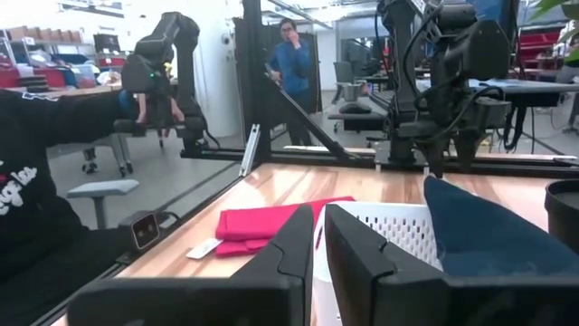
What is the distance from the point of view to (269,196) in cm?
60.7

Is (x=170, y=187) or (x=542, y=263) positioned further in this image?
(x=170, y=187)

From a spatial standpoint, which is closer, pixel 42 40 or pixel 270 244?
pixel 270 244

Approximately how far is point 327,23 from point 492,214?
414.5 centimetres

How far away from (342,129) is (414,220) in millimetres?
844

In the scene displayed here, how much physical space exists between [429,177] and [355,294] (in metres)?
0.31

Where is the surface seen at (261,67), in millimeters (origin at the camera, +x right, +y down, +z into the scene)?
(-72, -247, 747)

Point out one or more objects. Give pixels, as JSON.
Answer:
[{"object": "person", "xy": [292, 62]}]

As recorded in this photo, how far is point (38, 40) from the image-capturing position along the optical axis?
3.03 m

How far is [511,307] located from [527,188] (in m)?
0.69

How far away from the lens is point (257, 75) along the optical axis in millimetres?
754

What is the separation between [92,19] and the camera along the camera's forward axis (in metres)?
3.54

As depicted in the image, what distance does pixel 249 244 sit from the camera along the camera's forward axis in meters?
0.43

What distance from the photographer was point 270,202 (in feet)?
1.91

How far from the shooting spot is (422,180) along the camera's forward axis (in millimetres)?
634

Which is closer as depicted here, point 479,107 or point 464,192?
point 464,192

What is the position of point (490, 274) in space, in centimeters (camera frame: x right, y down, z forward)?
(16.6, 9.1, 24.0)

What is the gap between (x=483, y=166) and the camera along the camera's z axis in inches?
25.61
